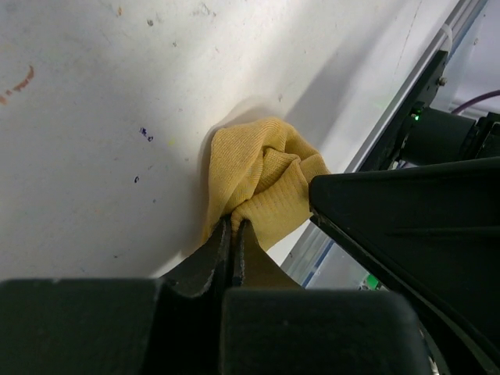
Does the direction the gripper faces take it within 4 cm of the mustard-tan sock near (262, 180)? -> yep
